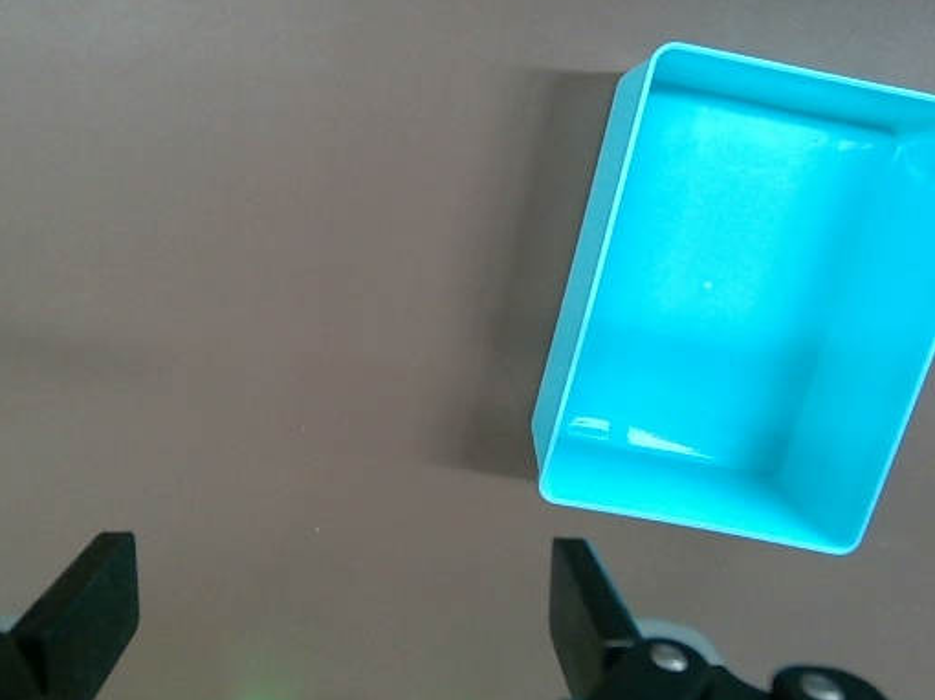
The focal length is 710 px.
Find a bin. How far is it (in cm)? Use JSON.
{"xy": [750, 295], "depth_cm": 57.4}
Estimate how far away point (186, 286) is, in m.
0.583
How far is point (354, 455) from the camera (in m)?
0.614
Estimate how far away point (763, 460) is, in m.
0.606
